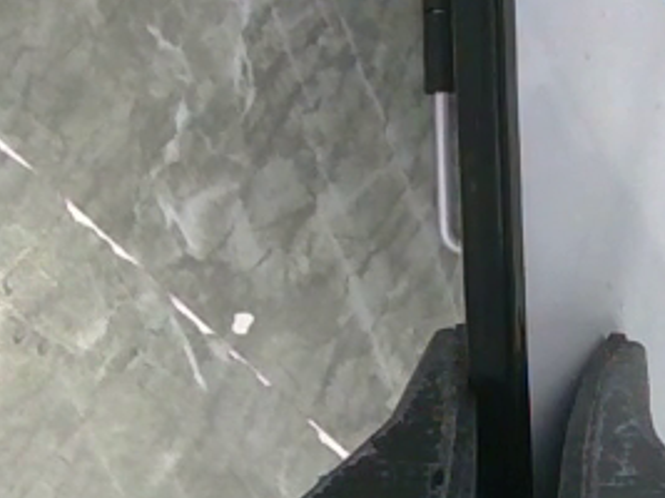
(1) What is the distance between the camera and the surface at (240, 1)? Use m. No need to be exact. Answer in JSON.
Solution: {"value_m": 0.34}
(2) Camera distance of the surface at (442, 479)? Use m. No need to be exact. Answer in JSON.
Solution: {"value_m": 0.09}
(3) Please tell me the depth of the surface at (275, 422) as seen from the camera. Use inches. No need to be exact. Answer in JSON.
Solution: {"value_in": 14}
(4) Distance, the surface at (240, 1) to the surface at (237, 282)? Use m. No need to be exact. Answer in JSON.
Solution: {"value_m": 0.09}
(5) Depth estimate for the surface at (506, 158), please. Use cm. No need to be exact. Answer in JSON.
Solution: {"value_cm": 12}
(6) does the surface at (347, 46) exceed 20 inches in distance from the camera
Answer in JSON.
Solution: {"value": false}
